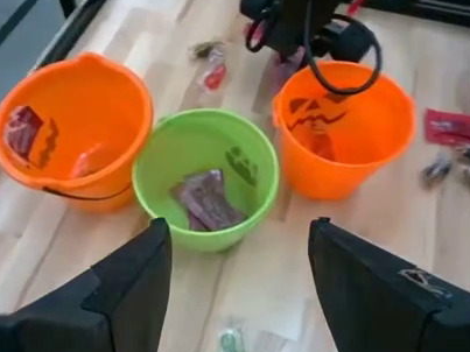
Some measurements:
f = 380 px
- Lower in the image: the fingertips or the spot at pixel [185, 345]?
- The spot at pixel [185, 345].
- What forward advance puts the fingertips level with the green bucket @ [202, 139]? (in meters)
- 0.343 m forward.
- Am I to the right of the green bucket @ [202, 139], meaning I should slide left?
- Yes
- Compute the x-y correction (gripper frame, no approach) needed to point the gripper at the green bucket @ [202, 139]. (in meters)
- 0.018 m left; 0.064 m down.
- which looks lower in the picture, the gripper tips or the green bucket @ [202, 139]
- The gripper tips.
